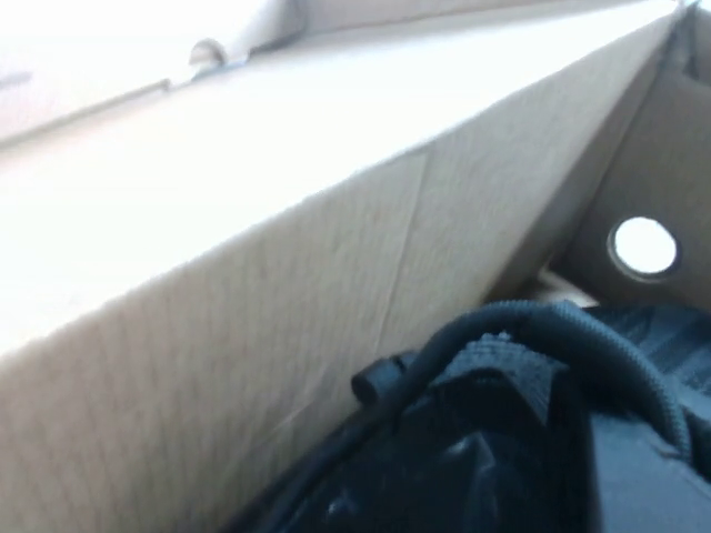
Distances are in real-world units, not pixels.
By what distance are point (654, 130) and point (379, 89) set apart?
0.111m

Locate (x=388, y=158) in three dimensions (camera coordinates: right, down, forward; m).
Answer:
(0.007, -0.025, 0.134)

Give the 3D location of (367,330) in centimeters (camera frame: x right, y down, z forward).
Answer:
(0.4, 1.3, 18.0)

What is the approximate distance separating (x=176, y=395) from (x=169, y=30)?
0.220m

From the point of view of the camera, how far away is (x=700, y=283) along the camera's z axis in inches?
10.20

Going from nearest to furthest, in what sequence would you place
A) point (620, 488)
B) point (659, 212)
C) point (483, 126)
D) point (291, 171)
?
point (620, 488), point (291, 171), point (483, 126), point (659, 212)

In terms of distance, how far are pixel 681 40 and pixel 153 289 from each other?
0.191 metres

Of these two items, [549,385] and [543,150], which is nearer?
[549,385]

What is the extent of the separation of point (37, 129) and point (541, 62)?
0.653ft

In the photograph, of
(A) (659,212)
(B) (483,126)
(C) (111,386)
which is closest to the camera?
(C) (111,386)

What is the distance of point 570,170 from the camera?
22.7 cm

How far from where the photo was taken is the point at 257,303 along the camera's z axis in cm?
12.9

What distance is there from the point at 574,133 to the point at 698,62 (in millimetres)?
51

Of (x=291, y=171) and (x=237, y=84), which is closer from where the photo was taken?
(x=291, y=171)

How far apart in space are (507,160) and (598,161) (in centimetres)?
8.0

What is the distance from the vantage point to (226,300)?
12.1 centimetres

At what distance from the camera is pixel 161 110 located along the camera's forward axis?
0.244 m

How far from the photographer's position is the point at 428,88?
17.3 cm

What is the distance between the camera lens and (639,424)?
0.293ft

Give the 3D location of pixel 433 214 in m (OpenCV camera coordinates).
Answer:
(0.020, -0.017, 0.166)

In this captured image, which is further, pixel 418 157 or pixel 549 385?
pixel 418 157

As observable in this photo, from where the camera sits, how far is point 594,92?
0.198 m

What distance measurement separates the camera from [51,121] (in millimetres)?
272
